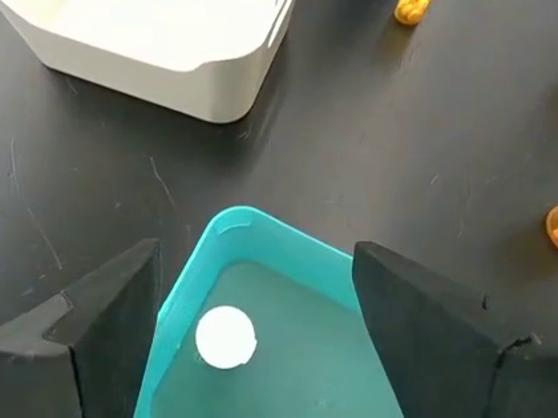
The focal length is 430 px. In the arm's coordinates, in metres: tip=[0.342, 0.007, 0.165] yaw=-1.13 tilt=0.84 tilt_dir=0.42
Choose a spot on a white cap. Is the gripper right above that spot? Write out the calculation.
White cap: pixel (226, 343)
Going straight down, the gripper lands at: (237, 330)
Error right in the image ≈ -0.005 m
Error up in the image ≈ -0.006 m
Image right, in the arm's axes = (cos(yaw), sin(yaw)) = (cos(-1.13), sin(-1.13)) = (0.427, -0.904)
Image up, in the arm's axes = (-sin(yaw), cos(yaw)) = (0.904, 0.427)
Move = error right × image right + error up × image up = -0.005 × (0.427, -0.904) + (-0.006) × (0.904, 0.427) = (-0.008, 0.002) m
Target = tip + move = (0.342, 0.007) + (-0.008, 0.002) = (0.334, 0.009) m
Distance to move = √((-0.008)² + 0.002²) = 0.008 m
Lined up (within 0.02 m)? 0.008 < 0.02, so yes
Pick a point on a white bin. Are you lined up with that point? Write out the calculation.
White bin: pixel (150, 15)
Going straight down, the gripper lands at: (237, 330)
Error right in the image ≈ -0.064 m
Error up in the image ≈ 0.254 m
Image right, in the arm's axes = (cos(yaw), sin(yaw)) = (cos(-1.13), sin(-1.13)) = (0.427, -0.904)
Image up, in the arm's axes = (-sin(yaw), cos(yaw)) = (0.904, 0.427)
Move = error right × image right + error up × image up = -0.064 × (0.427, -0.904) + 0.254 × (0.904, 0.427) = (0.202, 0.166) m
Target = tip + move = (0.342, 0.007) + (0.202, 0.166) = (0.544, 0.173) m
Distance to move = √(0.202² + 0.166²) = 0.261 m
Lined up (within 0.02 m)? 0.261 ≥ 0.02, so no
